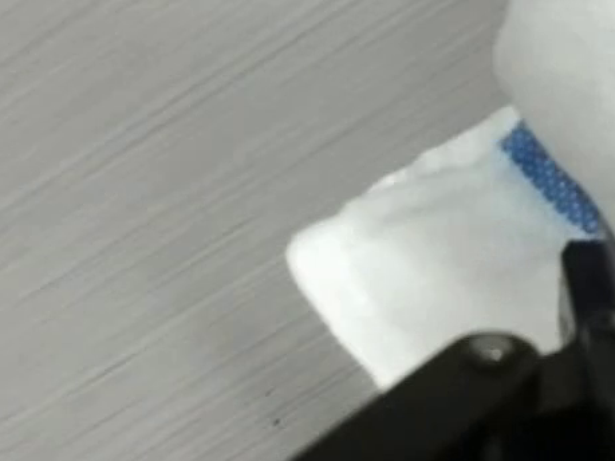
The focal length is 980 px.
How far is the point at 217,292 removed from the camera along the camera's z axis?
0.32 m

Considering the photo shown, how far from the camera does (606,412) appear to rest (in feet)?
0.34

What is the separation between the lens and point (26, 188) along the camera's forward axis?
0.32 meters

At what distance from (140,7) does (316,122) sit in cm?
6.2

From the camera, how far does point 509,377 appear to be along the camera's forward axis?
114 mm

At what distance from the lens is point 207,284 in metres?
0.32

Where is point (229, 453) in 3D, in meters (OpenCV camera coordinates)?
(-0.024, 0.073, 0.337)

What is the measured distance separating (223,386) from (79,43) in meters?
0.12

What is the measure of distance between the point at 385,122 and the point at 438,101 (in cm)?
1.8

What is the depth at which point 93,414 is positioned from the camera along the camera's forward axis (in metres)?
0.34

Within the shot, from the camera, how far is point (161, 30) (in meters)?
0.30

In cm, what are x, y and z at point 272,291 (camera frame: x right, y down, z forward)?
(-1.0, 1.9, 31.9)

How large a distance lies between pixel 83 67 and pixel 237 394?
0.11 metres

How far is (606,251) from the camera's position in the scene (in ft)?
0.51

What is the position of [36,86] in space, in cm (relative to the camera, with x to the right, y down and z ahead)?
(-8.0, -4.4, 31.5)

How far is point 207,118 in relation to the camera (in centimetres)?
30.8
